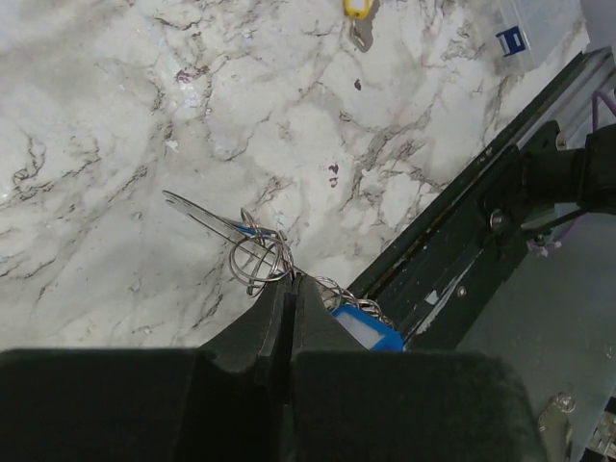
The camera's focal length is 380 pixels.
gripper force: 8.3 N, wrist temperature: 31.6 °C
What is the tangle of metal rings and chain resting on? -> It is resting on a white marble-patterned surface, by the gripper's tip.
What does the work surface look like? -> It is a white surface with grey and brown marble-like veins.
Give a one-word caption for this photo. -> Keychain
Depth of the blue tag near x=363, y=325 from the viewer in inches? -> 6.4 inches.
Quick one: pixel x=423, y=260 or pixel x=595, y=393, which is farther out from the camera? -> Pixel x=595, y=393, by depth.
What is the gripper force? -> 8.3 N
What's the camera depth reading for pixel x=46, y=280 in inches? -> I'd say 8.5 inches.
